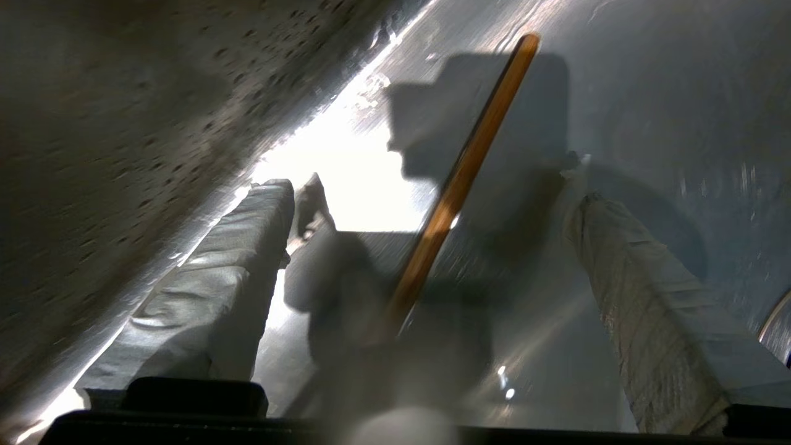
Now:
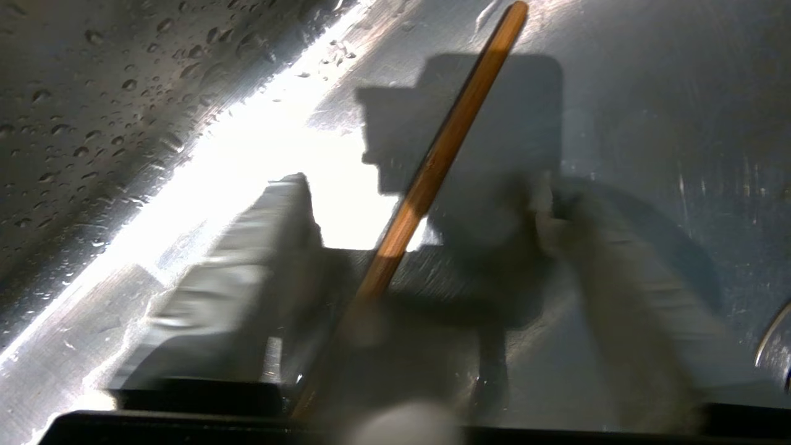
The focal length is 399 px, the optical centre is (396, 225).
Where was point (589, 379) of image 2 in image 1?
[603, 364]
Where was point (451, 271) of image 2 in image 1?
[478, 270]
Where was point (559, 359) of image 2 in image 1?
[575, 346]
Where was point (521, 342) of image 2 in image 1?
[541, 331]
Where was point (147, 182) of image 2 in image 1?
[218, 202]
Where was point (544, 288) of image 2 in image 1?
[560, 284]
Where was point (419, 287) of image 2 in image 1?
[451, 285]
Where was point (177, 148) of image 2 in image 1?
[237, 174]
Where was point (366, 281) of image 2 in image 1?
[404, 281]
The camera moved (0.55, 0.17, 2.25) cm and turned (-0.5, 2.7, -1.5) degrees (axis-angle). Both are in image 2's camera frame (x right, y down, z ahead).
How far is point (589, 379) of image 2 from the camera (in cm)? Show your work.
Same point in image 1: (603, 364)
Lens distortion: small
With the camera's turn undone = (603, 364) rotated by (0.5, -2.7, 1.5) degrees = (576, 362)
Shift in y = 362 - 379 = -17 px
Pixels from centre = 362 - 225 = 137 px
Depth = (focal length × move down - pixels from centre × move ahead) / shift = (399 × 0.17 - 137 × 2.25) / (-17) = (67.83 - 308.25) / (-17) = -240.42 / (-17) = 14.1 cm
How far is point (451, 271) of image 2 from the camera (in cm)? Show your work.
Same point in image 1: (478, 270)
Lens distortion: small
With the camera's turn undone = (478, 270) rotated by (0.5, -2.7, 1.5) degrees = (457, 268)
Shift in x = 457 - 451 = 6 px, too small to triangulate
Depth ≈ 13.5 cm
